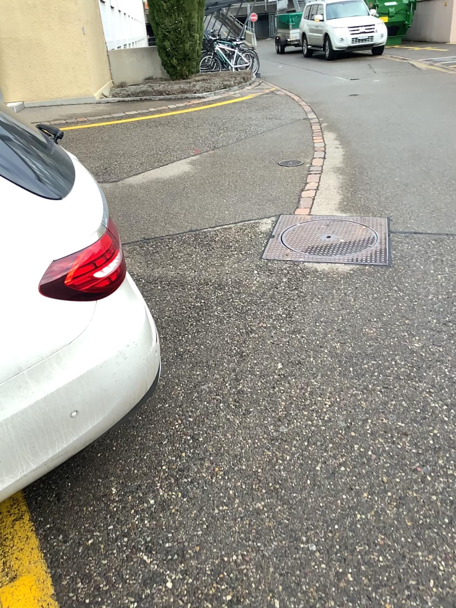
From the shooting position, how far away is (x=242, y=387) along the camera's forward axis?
2.25 meters

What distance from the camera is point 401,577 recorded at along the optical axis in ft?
4.86

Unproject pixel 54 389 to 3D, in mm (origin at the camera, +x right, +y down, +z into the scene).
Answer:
(-479, 256, 1403)

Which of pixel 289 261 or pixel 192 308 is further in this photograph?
pixel 289 261

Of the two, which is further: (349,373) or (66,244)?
(349,373)

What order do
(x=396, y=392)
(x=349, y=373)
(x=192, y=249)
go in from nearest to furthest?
(x=396, y=392), (x=349, y=373), (x=192, y=249)

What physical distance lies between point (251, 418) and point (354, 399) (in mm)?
447

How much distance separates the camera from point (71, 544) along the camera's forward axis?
163cm

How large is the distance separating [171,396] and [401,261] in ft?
5.98

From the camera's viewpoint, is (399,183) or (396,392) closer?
(396,392)

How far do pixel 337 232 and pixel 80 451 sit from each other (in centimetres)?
241

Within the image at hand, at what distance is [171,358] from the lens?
2.46m

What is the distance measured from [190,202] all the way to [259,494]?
300 cm

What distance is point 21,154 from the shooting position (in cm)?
148

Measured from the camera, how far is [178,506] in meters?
1.73

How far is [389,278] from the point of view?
3.05 meters

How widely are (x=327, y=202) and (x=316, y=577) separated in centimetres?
323

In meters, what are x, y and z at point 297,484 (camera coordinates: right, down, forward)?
(0.25, 0.66, 1.78)

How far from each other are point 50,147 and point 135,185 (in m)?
3.07

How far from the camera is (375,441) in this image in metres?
1.93

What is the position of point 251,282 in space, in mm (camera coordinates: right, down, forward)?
(151, -90, 3082)

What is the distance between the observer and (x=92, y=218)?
4.80 ft

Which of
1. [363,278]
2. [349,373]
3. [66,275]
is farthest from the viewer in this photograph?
[363,278]
